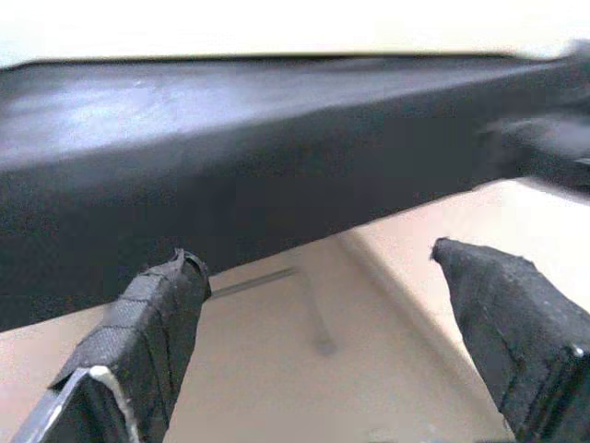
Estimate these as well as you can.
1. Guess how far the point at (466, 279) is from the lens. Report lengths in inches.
4 inches
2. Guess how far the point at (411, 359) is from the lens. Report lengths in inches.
33 inches
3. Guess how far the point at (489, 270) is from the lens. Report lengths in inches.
3 inches
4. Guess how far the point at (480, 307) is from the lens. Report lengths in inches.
3 inches
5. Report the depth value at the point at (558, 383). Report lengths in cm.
6 centimetres
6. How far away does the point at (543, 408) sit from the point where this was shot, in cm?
6 centimetres
